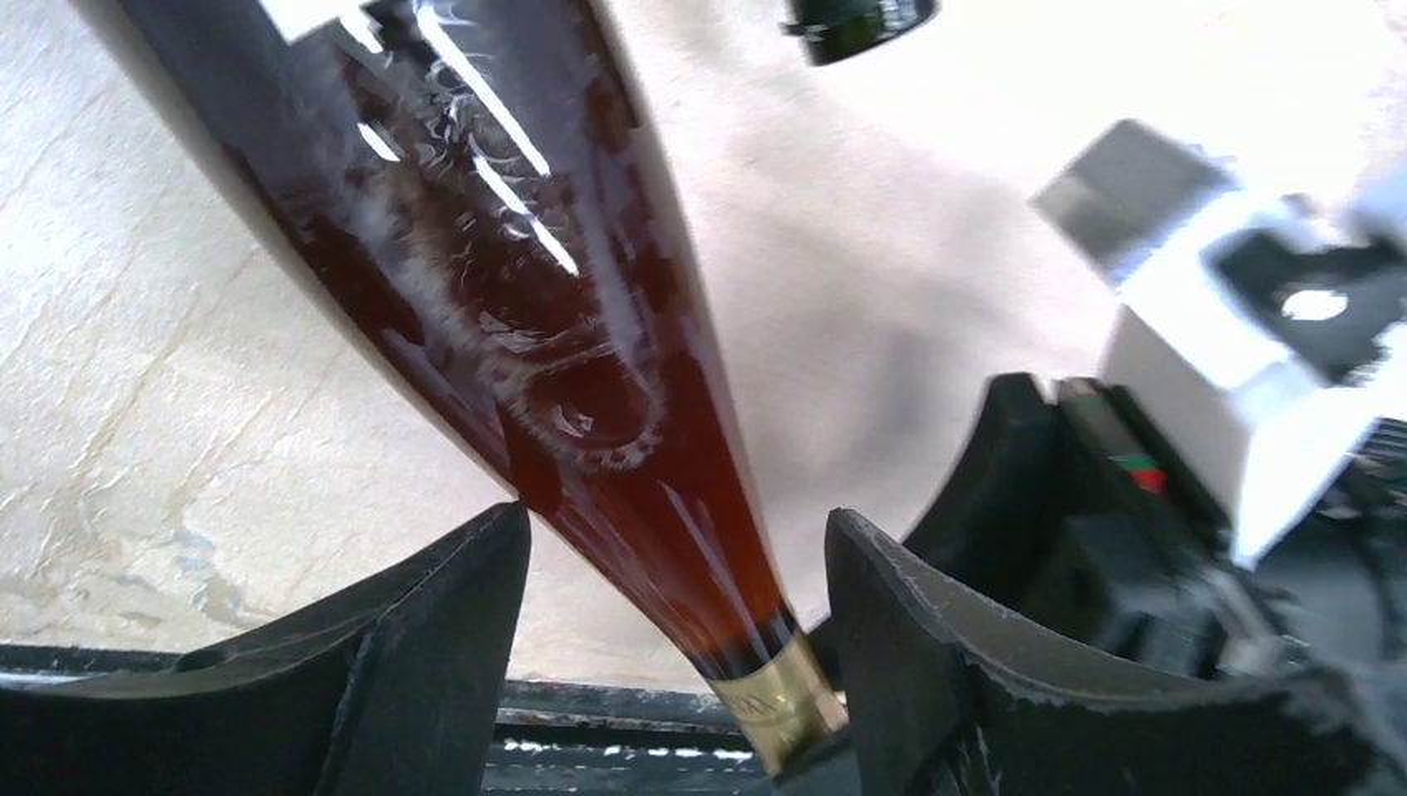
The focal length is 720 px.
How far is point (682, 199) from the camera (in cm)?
21.1
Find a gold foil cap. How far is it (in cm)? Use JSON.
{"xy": [783, 705], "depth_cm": 18.5}
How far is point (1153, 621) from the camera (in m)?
0.128
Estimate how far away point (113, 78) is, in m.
0.154
